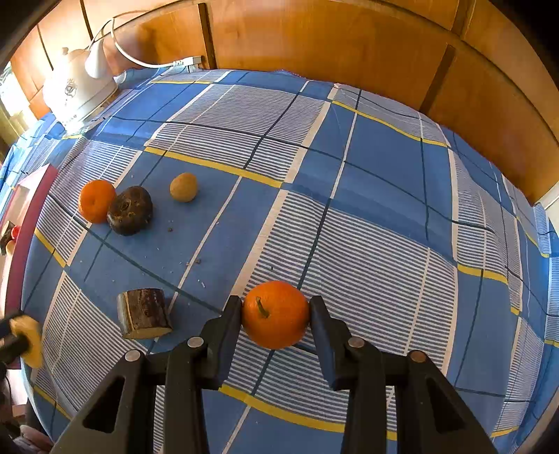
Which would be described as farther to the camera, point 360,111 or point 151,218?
point 360,111

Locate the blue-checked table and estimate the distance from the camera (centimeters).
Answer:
[383,196], 17.0 centimeters

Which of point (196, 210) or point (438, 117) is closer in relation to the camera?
point (196, 210)

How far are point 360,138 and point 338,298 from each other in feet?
0.556

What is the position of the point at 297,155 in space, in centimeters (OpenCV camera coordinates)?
(2.0, -8.1, 18.5)

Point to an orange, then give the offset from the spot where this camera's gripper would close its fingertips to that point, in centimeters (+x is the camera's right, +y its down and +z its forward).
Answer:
(275, 314), offset (-0.1, -0.1, -2.4)

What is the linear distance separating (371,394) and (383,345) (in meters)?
0.092

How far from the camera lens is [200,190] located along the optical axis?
0.569 feet

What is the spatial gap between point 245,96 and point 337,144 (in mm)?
141

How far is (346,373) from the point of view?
0.064 metres

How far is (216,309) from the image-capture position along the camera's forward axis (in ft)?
0.446

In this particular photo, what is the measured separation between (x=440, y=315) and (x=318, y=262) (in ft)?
0.376

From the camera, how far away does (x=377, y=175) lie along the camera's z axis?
17.9 cm

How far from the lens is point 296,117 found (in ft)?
0.685

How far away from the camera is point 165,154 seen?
0.191 metres

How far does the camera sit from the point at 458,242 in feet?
0.507

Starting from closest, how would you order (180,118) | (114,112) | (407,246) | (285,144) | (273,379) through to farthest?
(273,379) < (407,246) < (285,144) < (180,118) < (114,112)

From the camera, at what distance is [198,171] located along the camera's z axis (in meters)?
0.181

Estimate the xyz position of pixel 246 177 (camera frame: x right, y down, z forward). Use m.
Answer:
(-0.024, -0.056, 0.177)
